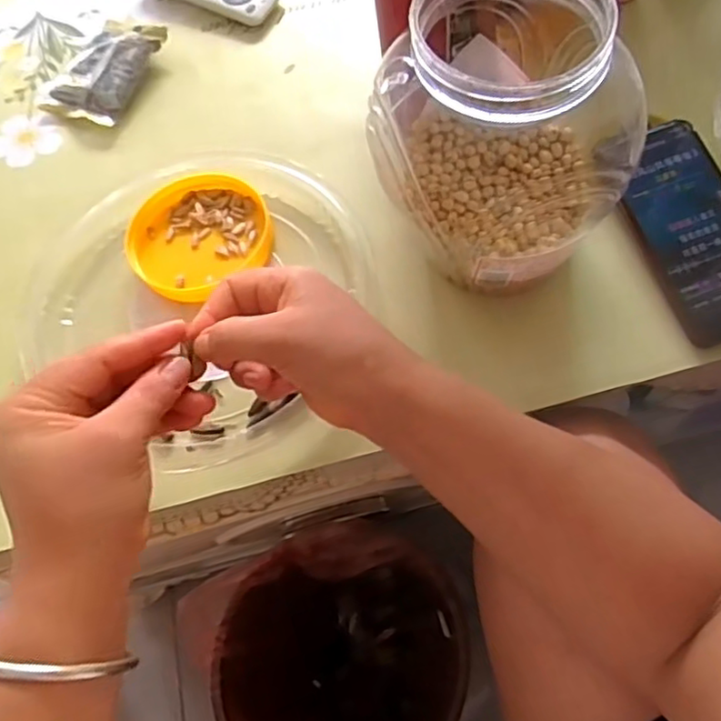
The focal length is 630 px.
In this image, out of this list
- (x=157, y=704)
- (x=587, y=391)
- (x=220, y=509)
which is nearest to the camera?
(x=587, y=391)

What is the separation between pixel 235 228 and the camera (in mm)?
470

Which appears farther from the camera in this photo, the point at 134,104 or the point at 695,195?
the point at 134,104

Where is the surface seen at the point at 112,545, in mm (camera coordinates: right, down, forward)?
(-107, 81, 299)

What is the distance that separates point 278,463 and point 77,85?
14.55 inches

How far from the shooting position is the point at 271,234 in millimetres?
461

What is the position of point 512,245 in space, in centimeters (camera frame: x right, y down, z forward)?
(9.8, -7.5, 38.7)

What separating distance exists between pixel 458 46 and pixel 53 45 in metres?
0.391

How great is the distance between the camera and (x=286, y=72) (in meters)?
0.531

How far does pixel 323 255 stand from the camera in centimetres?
46.0

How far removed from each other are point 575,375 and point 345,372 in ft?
0.550

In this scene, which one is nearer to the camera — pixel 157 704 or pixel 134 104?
pixel 134 104

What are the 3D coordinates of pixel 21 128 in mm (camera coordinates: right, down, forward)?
(-271, -191, 547)

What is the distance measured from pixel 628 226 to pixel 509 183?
3.66 inches

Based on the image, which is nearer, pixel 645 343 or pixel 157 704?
pixel 645 343

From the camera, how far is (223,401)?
42.7 cm

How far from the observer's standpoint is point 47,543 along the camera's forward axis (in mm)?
290

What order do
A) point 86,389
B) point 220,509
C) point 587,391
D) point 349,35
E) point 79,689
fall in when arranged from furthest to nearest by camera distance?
point 349,35, point 220,509, point 587,391, point 86,389, point 79,689

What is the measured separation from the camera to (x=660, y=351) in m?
0.391

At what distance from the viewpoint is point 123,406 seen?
1.028 feet

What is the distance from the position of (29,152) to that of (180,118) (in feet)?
0.397

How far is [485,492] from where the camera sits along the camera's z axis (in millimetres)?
319

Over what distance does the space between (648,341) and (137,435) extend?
0.310 meters
